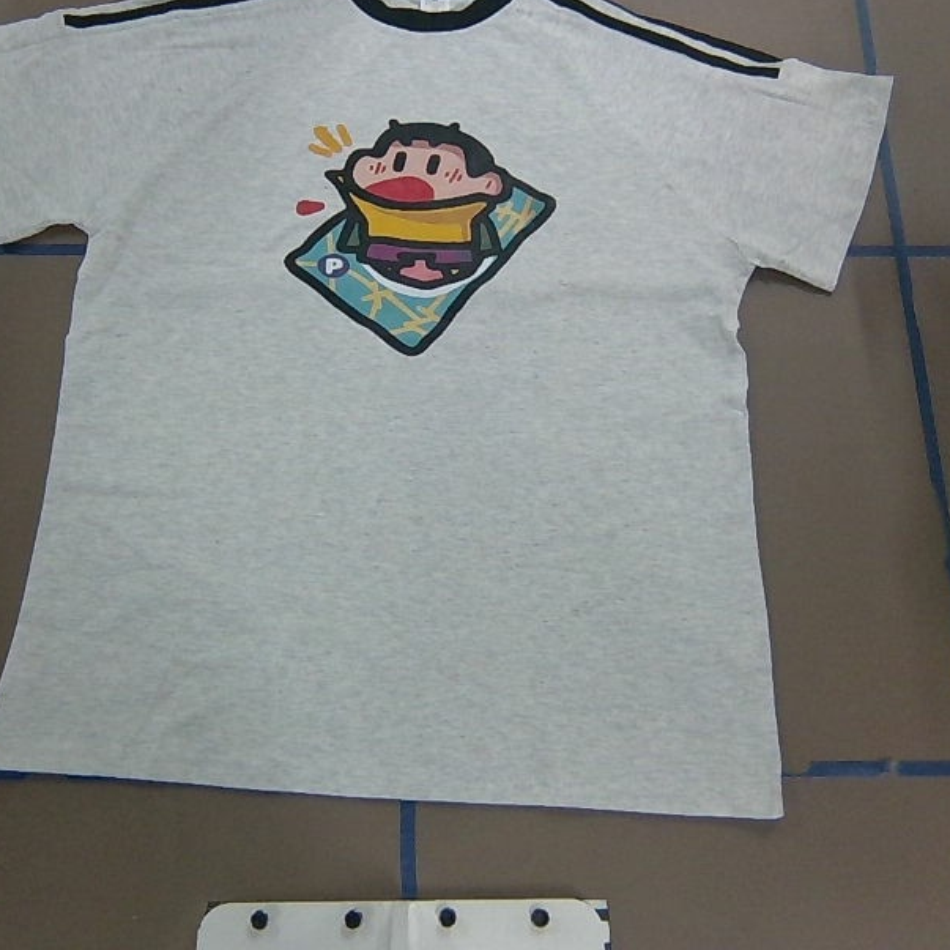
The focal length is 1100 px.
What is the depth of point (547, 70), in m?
0.964
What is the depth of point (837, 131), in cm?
94.3
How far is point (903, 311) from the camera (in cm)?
88.5
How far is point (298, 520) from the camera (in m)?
0.817
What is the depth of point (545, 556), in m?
0.812
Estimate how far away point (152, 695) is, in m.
0.770
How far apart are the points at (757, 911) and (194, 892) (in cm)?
37.3
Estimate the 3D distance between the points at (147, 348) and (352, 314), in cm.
16.2
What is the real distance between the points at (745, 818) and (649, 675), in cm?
11.1
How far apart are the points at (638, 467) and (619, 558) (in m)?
0.071
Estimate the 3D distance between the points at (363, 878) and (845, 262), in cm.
59.7
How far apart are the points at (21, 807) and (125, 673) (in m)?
0.107
